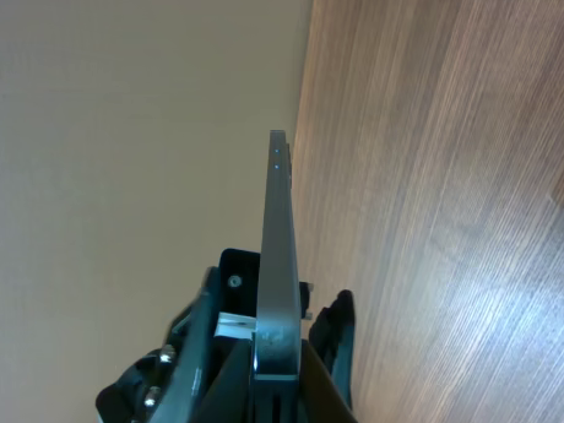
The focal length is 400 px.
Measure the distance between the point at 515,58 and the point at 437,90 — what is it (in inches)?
3.25

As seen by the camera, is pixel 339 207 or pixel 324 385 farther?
pixel 339 207

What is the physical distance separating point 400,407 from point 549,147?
40.8cm

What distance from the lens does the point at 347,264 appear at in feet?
1.981

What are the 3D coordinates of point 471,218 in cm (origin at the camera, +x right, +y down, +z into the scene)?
(19.7, 0.8, 41.4)

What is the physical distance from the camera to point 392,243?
516 mm

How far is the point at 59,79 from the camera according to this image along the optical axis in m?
0.438

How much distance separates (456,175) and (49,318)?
578mm

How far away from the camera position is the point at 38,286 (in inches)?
21.27

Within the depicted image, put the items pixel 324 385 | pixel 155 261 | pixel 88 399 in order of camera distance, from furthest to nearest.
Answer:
pixel 88 399 > pixel 155 261 > pixel 324 385

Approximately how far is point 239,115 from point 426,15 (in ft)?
0.921

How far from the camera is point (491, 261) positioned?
0.404 m

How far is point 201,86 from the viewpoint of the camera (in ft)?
1.746

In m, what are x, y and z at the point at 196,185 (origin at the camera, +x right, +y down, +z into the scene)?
(-0.129, -0.039, 0.602)

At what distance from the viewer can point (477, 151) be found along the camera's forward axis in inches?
15.51

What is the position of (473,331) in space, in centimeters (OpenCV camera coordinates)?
(21.1, 13.2, 43.8)

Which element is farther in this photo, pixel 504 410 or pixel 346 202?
pixel 346 202

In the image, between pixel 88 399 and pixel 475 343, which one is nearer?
pixel 475 343

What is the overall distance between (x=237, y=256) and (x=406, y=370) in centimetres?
39.7

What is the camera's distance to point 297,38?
1.896 feet

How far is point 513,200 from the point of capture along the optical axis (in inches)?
14.71

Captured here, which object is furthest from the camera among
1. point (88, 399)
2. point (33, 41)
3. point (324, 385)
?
point (88, 399)

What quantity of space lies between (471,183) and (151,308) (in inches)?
20.66
